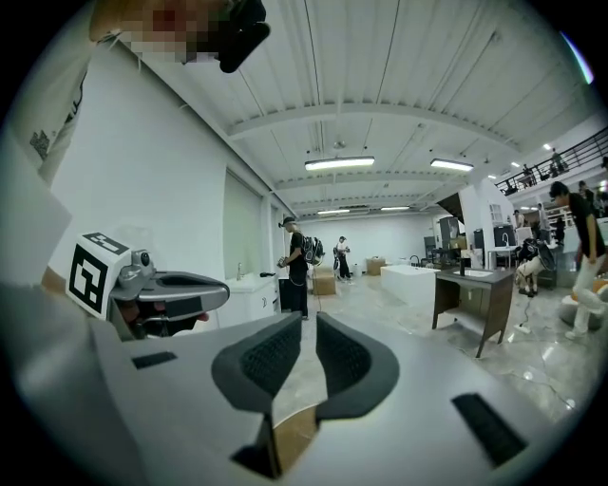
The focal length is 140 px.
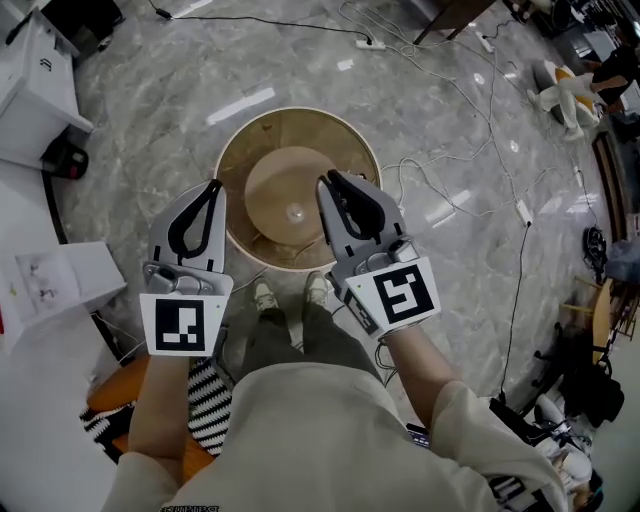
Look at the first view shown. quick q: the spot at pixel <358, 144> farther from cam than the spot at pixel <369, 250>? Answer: no
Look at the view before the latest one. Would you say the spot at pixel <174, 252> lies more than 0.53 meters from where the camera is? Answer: yes
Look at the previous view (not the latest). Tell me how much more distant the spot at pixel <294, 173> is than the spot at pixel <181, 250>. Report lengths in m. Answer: about 2.03 meters
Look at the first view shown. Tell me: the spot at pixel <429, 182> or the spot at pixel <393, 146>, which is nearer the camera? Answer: the spot at pixel <393, 146>
